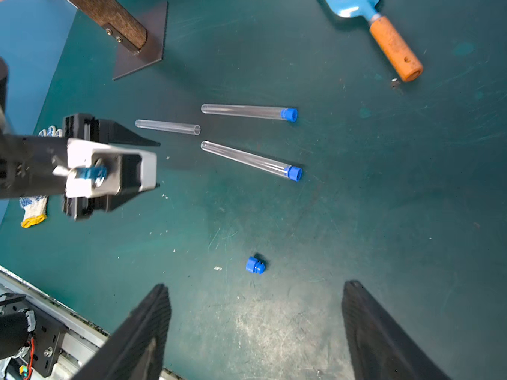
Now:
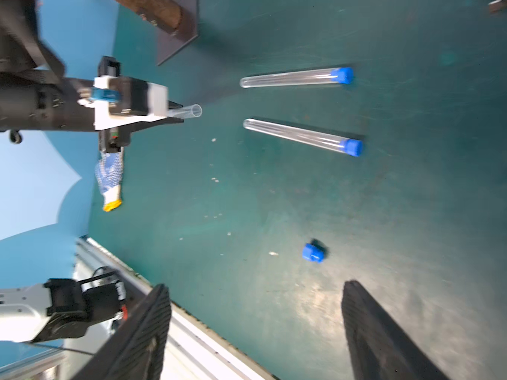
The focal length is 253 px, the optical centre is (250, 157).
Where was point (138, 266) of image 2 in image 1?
[58, 291]
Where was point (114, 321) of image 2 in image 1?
[12, 360]
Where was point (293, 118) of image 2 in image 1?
[246, 145]
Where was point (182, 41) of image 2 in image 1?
[145, 62]
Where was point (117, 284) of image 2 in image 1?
[27, 313]
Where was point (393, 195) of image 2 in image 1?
[323, 215]
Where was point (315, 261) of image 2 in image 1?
[257, 273]
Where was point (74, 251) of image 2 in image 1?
out of view
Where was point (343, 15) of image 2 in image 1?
[292, 68]
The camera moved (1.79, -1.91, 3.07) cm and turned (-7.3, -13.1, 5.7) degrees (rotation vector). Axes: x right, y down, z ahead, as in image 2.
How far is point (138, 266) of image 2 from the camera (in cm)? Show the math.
Match in image 1: (58, 291)
Lens distortion: small, but non-square pixels can throw off triangulation
Depth by eye ≈ 51.9 cm
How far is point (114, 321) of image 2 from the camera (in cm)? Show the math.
Match in image 1: (12, 360)
Lens distortion: small, but non-square pixels can throw off triangulation
Depth by eye ≈ 53.3 cm
